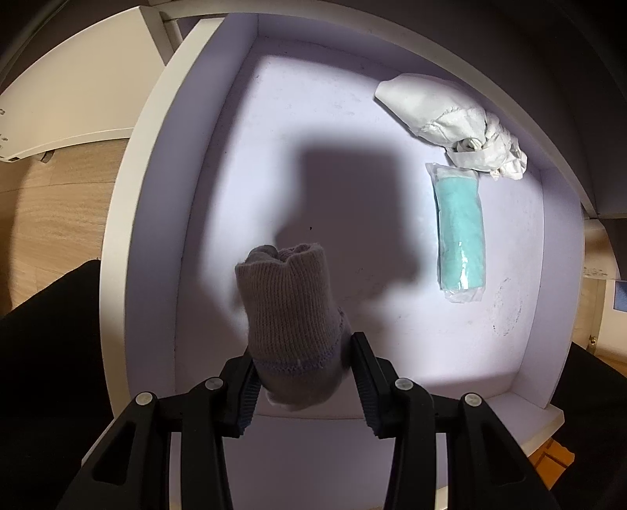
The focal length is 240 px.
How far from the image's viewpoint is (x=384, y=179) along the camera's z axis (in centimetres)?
19.3

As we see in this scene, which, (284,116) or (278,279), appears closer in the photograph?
(278,279)

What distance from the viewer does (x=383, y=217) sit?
0.196 metres

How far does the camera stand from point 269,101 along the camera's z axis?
0.173 metres

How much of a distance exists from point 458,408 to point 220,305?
176 mm

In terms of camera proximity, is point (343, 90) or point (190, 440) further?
point (343, 90)

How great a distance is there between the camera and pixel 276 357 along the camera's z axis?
0.083 m

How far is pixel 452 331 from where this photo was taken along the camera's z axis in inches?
8.52

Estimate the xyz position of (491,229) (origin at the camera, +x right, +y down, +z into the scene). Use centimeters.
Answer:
(19.9, -4.6, 21.4)

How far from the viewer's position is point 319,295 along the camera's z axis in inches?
3.31

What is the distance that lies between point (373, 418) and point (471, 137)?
23.1 cm

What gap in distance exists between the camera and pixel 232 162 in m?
0.175

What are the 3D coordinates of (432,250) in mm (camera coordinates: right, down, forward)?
(111, -19, 205)

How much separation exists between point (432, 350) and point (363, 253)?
0.411 ft

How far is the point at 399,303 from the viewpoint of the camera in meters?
0.205

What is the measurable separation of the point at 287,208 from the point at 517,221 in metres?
0.281

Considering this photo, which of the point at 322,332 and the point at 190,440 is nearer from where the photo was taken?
the point at 190,440
